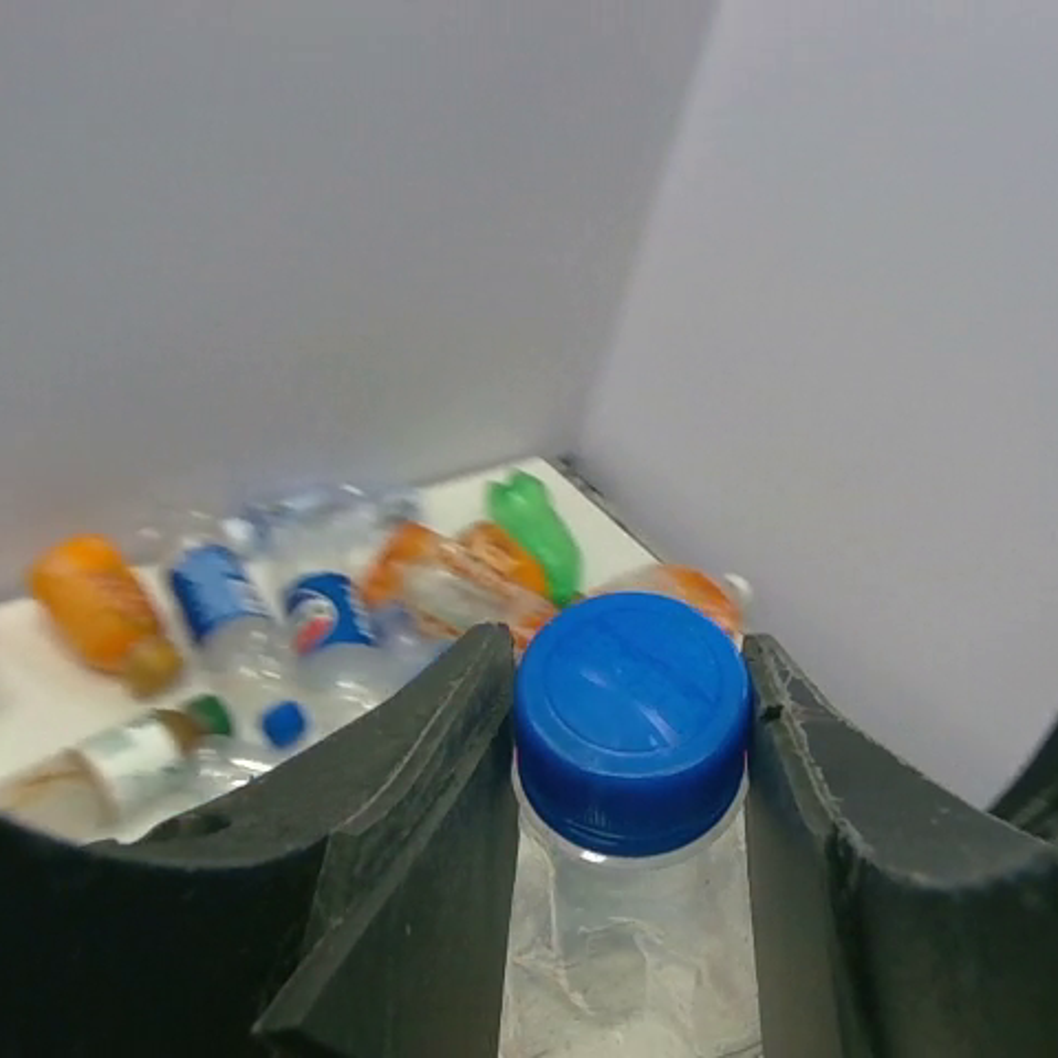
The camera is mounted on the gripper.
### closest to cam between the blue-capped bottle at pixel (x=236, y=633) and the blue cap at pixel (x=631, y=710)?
The blue cap is nearer the lens.

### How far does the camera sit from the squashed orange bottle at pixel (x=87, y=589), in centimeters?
Estimated at 65.5 centimeters.

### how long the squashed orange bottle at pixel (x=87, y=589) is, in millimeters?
Estimated 122 millimeters.

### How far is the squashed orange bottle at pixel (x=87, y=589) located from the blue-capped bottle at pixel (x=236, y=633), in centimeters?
10.2 centimeters or so.

